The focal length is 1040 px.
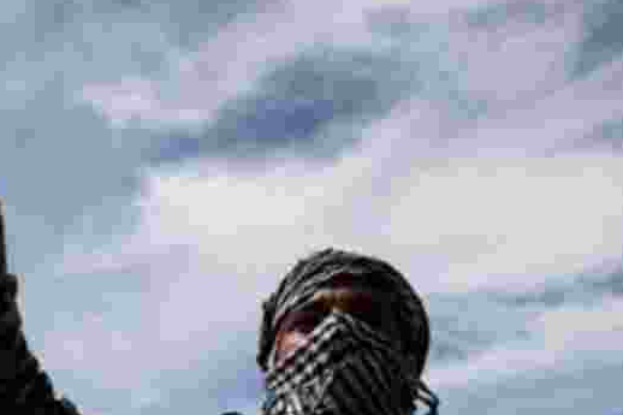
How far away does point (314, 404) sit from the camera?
1.88 meters

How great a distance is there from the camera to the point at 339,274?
2.03 meters

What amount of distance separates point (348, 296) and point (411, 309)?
0.14 meters

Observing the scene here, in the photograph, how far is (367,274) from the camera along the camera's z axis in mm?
2029

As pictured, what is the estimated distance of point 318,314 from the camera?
6.60 ft

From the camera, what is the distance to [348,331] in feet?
6.33

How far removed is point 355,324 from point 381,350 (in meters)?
0.07

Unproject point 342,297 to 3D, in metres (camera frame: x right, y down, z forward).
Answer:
(0.06, 0.17, 2.00)

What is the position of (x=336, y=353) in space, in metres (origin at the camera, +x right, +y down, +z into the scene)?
(0.05, 0.27, 1.91)

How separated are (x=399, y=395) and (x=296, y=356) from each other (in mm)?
208

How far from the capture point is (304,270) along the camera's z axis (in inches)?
83.2

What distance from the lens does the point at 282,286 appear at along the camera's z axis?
2.17 meters

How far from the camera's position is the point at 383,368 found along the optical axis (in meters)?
1.93

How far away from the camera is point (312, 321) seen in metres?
2.02

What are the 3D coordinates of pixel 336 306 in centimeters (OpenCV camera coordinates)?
(5, 19, 200)

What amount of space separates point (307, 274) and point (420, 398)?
333 mm
